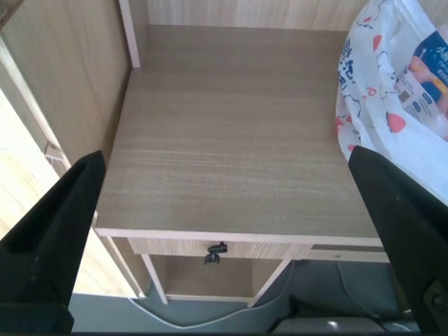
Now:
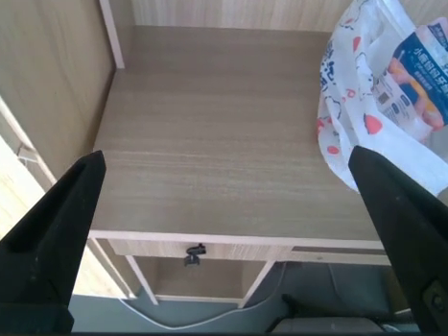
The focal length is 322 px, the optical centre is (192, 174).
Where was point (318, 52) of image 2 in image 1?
[334, 51]
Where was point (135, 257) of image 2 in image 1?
[151, 256]
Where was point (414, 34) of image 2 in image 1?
[437, 32]
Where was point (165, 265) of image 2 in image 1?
[179, 264]
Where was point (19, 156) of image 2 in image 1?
[46, 155]
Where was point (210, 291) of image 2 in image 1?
[220, 290]
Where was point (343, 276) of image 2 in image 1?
[352, 274]
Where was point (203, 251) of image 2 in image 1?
[225, 249]
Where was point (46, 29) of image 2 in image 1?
[72, 27]
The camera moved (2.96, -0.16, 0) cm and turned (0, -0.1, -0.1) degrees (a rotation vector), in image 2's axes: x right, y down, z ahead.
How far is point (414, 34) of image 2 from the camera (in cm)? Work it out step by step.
Match in image 1: (437, 32)
Lens distortion: too large to triangulate
Estimated depth ≈ 41.0 cm
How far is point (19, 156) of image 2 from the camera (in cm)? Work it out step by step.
Match in image 1: (46, 155)
Lens distortion: small
With the camera's turn undone = (46, 155) rotated by (0, 0.1, 0.1) degrees = (47, 155)
Shift in x = 47 - 19 = 28 px
Pixels from centre = 47 - 192 = -145 px
Depth = (focal length * move right - pixels from centre * move ahead) / shift = (322 * 2.96 - (-145) * 0) / 28 = (953.12 - 0) / 28 = 953.12 / 28 = 34.0 cm
